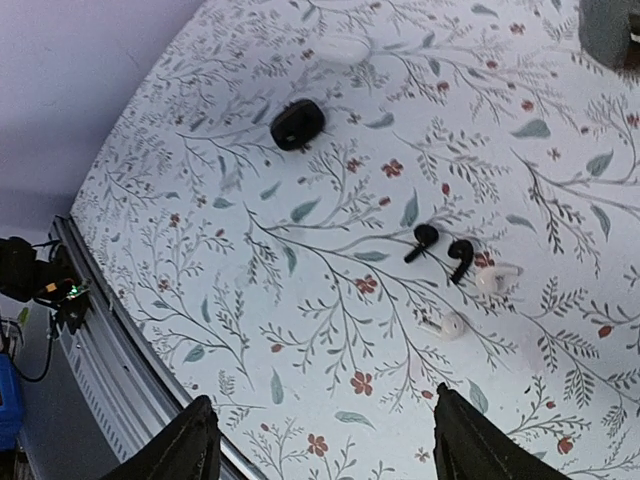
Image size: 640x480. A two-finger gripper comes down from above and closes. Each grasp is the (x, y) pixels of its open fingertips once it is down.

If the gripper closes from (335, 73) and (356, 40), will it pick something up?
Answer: Yes

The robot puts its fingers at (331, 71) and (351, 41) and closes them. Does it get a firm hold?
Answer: Yes

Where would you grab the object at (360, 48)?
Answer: [[315, 54], [383, 57]]

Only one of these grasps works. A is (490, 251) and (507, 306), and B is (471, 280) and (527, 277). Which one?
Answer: A

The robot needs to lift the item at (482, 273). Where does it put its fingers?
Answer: [[493, 253], [501, 309]]

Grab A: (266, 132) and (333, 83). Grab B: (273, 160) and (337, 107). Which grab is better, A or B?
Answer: B

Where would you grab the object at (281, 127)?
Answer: [[272, 151], [329, 106]]

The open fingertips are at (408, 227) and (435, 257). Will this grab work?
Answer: Yes

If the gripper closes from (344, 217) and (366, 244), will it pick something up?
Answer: No

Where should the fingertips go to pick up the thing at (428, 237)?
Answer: [[410, 223], [433, 260]]

